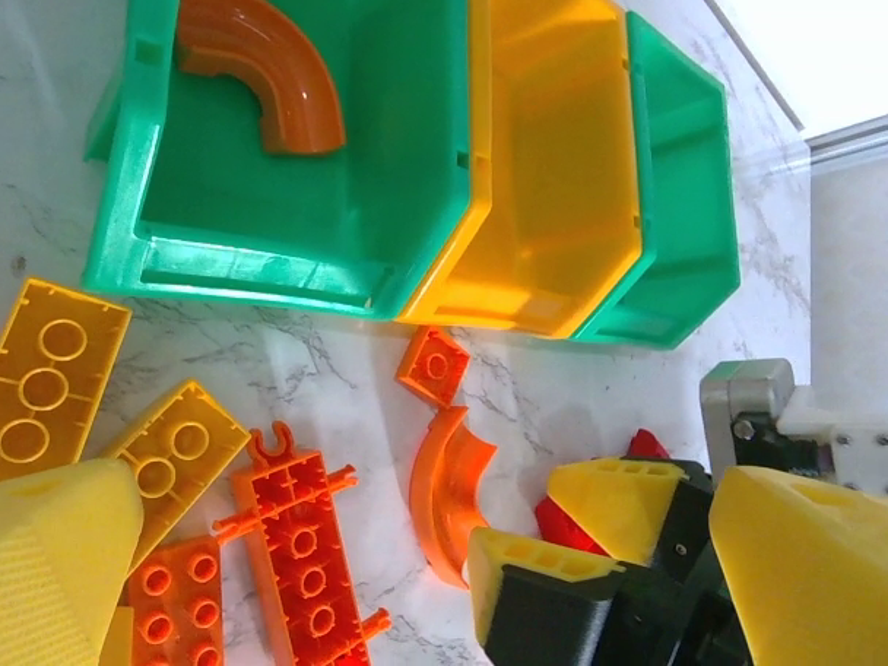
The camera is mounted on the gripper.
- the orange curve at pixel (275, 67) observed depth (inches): 9.4
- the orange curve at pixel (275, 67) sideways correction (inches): left: 2.5
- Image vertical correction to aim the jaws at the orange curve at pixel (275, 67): up
